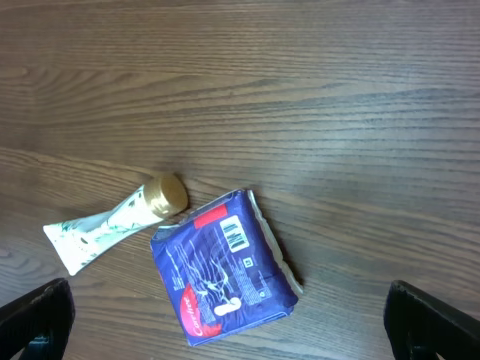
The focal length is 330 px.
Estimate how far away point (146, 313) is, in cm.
42.2
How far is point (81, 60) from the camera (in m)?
0.444
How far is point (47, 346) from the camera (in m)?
0.083
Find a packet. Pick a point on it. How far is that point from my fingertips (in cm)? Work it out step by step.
Where the fingertips would meet: pixel (226, 297), depth ≈ 9.5 cm
Packet: pixel (222, 262), depth ≈ 31.5 cm
Ahead = object depth − fingertip depth = 31.5 − 9.5 = 22.0 cm
Right of the fingertips ≈ -0.4 cm
Down from the fingertips ≈ 4.7 cm
Total distance = √(ahead² + right² + down²) = √(22.0² + (-0.4)² + 4.7²) = 22.5 cm
